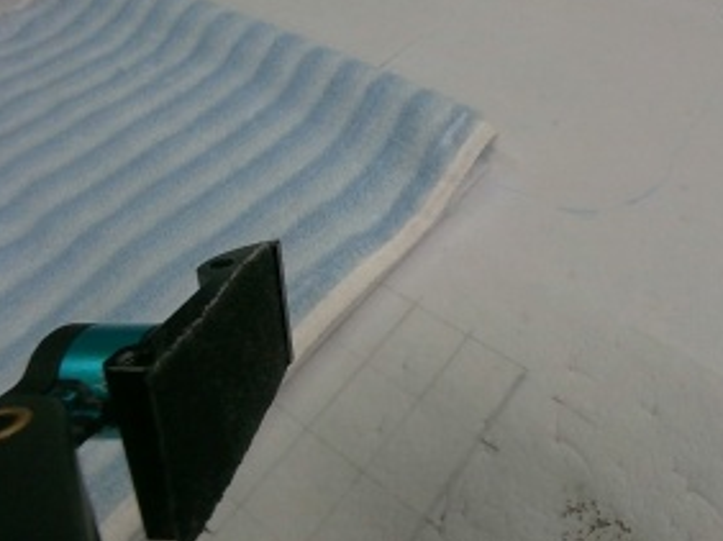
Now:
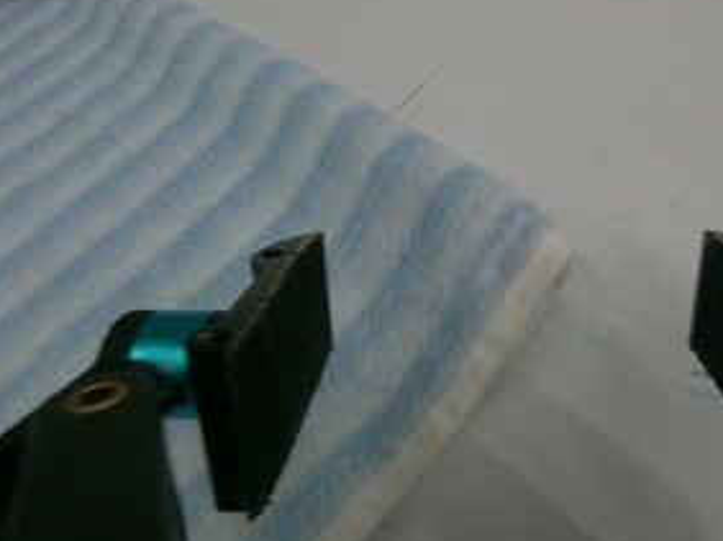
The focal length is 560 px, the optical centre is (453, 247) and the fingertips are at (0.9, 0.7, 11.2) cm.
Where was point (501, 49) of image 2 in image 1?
[451, 32]
